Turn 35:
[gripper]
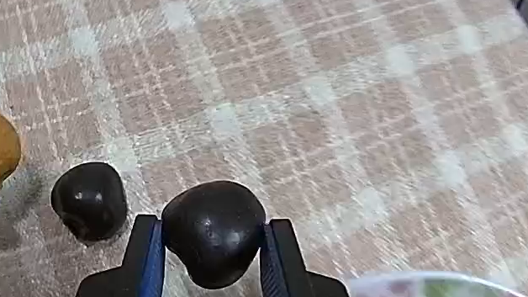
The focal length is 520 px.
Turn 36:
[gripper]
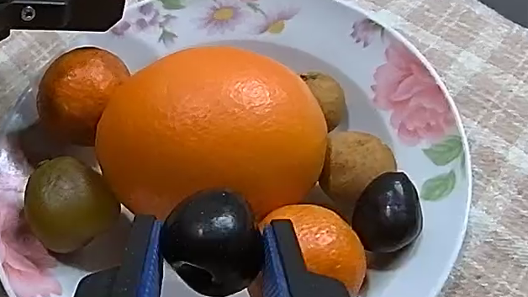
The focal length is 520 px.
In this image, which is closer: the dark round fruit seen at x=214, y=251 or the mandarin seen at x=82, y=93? the dark round fruit
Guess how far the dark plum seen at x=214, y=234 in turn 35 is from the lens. ~113 millimetres
